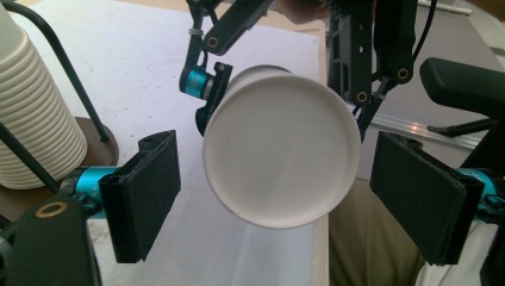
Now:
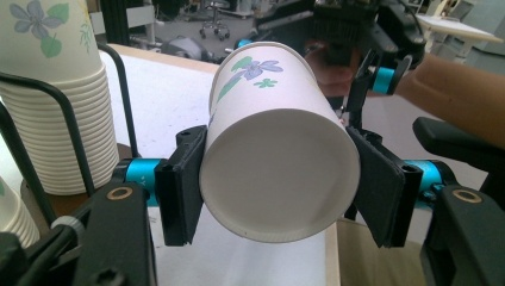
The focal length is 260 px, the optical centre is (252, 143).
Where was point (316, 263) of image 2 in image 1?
[304, 240]
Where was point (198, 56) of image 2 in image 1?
out of view
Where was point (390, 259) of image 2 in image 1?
[383, 214]
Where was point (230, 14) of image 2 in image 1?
out of view
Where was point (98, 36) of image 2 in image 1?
out of view
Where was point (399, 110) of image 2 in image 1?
hidden
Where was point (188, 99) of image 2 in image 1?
[163, 50]
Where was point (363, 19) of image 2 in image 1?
out of view
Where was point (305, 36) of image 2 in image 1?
out of view
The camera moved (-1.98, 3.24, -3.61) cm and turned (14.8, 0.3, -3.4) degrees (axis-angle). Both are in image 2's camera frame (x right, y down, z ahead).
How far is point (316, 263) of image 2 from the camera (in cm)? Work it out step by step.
Match in image 1: (304, 240)
Lens distortion: small
Corrected for the turn = (304, 240) rotated by (-14.8, -0.3, 3.4) degrees = (301, 330)
Disparity in y = 330 - 263 = 67 px
Pixels from centre = 330 - 143 = 187 px
Depth = (focal length × move down - pixels from centre × move ahead) / disparity = (260 × 3.24 - 187 × (-3.61)) / 67 = (842.4 - (-675.07)) / 67 = 1517.47 / 67 = 22.6 cm
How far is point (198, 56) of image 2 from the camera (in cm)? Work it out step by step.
Match in image 1: out of view, so can't triangulate
Depth by eye ≈ 201.6 cm
